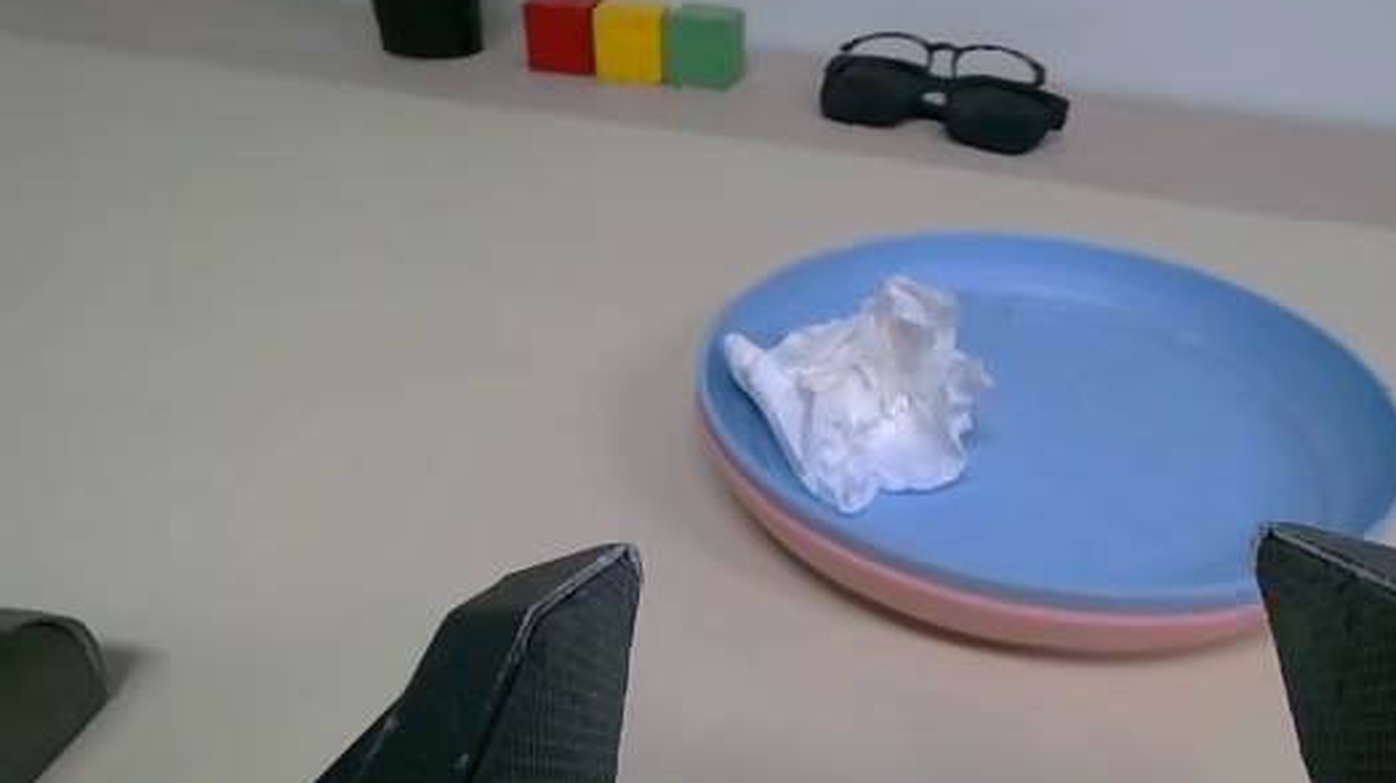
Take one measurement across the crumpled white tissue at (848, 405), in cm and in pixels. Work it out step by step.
Physical size ≈ 6.3 cm
Edges: (776, 431), (977, 360)
Size in pixels = √((977 - 776)² + (431 - 360)²) = 213 px
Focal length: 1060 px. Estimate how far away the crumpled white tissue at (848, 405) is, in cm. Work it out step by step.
Distance from the camera = focal length × physical size / size in pixels = 1060 × 6.3 / 213 = 31.4 cm
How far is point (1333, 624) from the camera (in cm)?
8.6
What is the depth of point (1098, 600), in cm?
22.0
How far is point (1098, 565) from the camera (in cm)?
26.9
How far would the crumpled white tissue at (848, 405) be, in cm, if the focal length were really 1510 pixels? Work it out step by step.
Distance from the camera = focal length × physical size / size in pixels = 1510 × 6.3 / 213 = 44.7 cm
